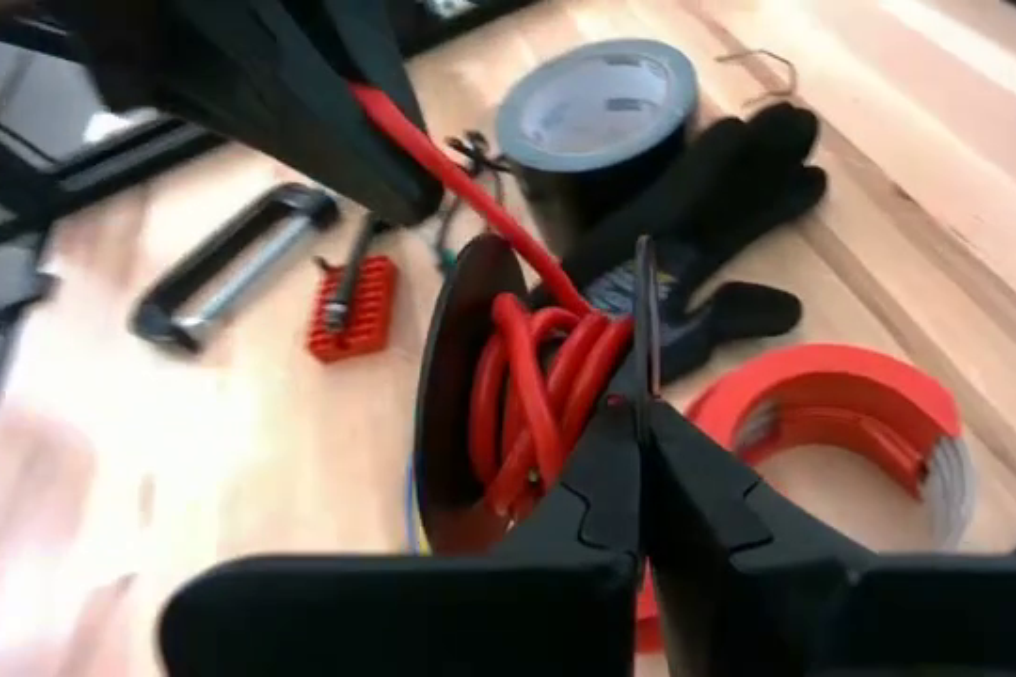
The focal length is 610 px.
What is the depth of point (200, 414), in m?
0.363
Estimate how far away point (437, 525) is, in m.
0.107
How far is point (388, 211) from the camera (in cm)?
13.4
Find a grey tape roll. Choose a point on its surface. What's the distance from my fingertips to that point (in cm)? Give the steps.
Where the fingertips would meet: at (635, 437), depth ≈ 10.9 cm
Grey tape roll: at (597, 113), depth ≈ 35.7 cm
Forward = object depth - fingertip depth = 35.7 - 10.9 = 24.8 cm
Right of the fingertips ≈ 0.2 cm
Down from the fingertips ≈ -14.7 cm
Total distance = sqrt(forward^2 + right^2 + down^2) = sqrt(24.8^2 + 0.2^2 + (-14.7)^2) = 28.8 cm
